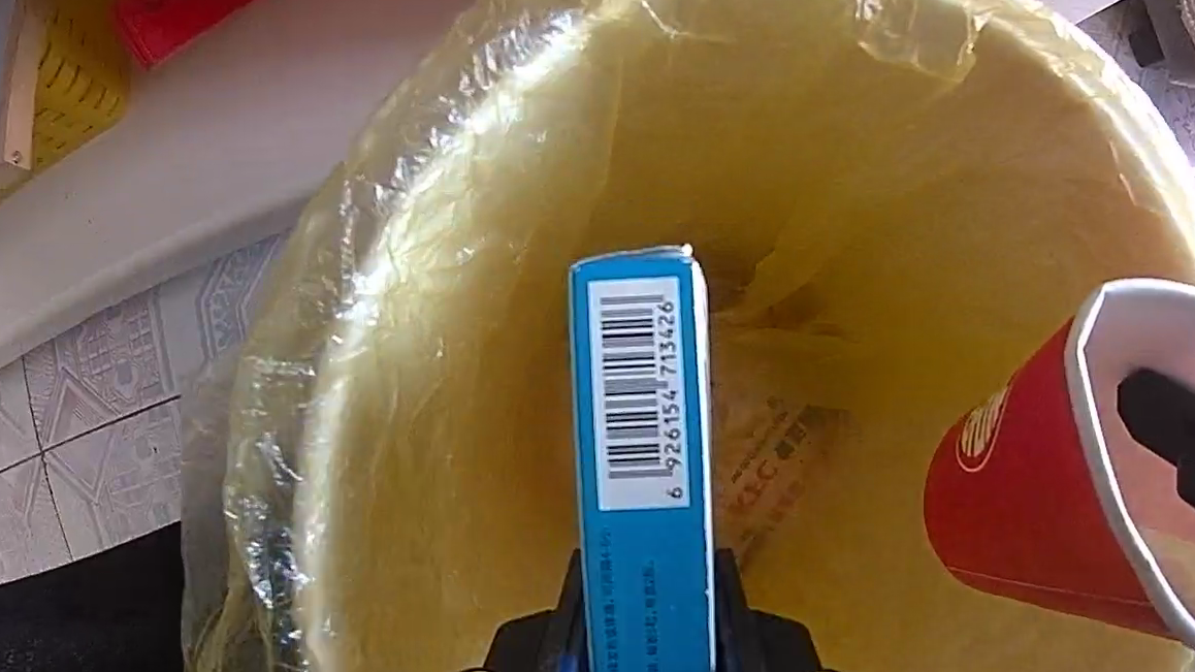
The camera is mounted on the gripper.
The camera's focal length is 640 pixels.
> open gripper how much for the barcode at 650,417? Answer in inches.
approximately 0.5 inches
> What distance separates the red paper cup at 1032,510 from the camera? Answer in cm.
approximately 9.1 centimetres
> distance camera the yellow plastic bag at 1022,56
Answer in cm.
approximately 10.6 centimetres
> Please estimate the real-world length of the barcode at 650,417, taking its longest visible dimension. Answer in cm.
approximately 3.2 centimetres
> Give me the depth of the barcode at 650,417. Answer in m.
approximately 0.087 metres
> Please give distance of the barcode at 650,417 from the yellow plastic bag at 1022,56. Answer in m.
approximately 0.115 metres
